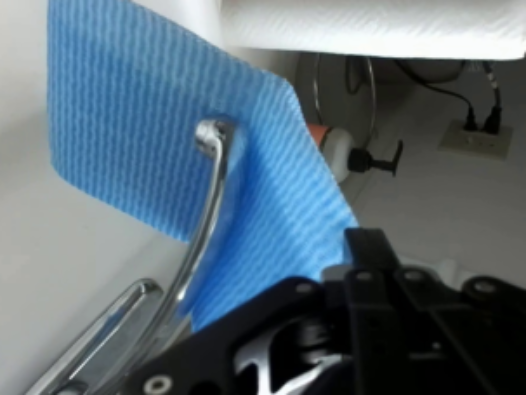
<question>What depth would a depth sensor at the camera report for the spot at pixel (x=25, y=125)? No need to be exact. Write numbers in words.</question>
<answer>Forty-eight centimetres</answer>
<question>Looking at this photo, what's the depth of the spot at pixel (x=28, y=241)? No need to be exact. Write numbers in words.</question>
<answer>Forty-three centimetres</answer>
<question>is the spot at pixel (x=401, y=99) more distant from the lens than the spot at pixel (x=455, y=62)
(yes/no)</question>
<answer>Yes</answer>
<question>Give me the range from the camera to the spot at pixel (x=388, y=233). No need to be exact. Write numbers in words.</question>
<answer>Sixty-one centimetres</answer>
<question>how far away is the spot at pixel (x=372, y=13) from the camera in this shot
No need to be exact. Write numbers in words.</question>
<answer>Thirty-eight centimetres</answer>
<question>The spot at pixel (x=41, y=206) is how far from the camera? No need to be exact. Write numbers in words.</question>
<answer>Forty-six centimetres</answer>
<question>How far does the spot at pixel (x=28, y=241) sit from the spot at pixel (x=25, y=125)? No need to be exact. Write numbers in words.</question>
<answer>Thirteen centimetres</answer>
